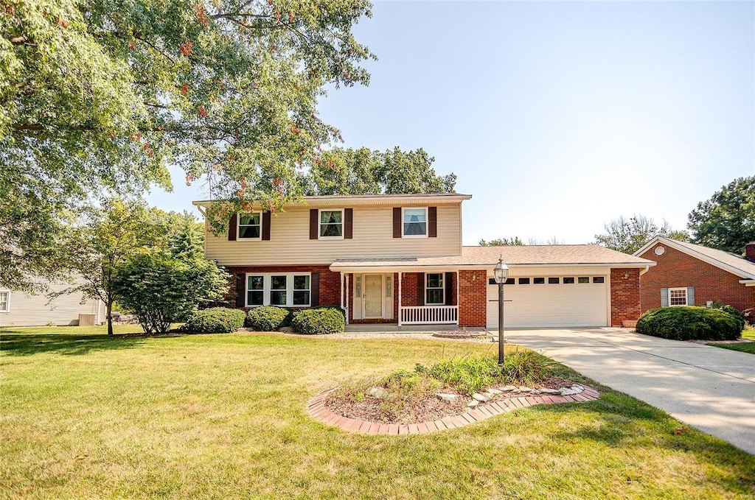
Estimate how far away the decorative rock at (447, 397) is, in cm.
478.9
